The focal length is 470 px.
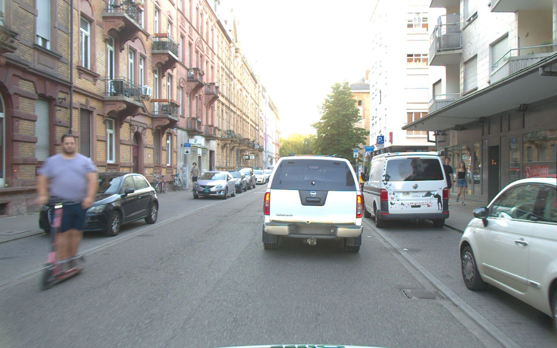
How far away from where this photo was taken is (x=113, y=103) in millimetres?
20970

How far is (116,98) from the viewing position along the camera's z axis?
2083 cm

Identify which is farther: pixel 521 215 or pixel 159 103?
pixel 159 103

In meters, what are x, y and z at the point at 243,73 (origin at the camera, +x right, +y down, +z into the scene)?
(-5.60, -13.25, 66.94)

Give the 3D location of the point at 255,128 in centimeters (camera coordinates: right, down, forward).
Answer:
(-477, -703, 7989)

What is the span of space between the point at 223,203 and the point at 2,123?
9462mm

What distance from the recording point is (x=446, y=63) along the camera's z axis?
75.3ft

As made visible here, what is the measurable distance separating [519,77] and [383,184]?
4.23m

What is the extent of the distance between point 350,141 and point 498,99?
4562 cm

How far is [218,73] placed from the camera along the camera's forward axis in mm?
48215

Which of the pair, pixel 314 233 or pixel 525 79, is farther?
pixel 525 79

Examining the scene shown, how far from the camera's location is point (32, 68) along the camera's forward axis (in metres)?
15.2

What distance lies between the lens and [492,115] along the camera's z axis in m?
18.5

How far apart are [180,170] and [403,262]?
26.7 metres

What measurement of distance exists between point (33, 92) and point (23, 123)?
3.83 feet

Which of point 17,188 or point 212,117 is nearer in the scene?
point 17,188

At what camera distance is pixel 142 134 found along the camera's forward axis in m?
25.8

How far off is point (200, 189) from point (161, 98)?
25.5ft

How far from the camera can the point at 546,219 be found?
4658mm

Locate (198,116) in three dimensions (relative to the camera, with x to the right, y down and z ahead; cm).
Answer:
(-669, -410, 3693)

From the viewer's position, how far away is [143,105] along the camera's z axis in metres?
23.1

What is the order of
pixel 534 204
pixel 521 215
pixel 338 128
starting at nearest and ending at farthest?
1. pixel 534 204
2. pixel 521 215
3. pixel 338 128

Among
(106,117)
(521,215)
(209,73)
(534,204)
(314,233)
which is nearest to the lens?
(534,204)
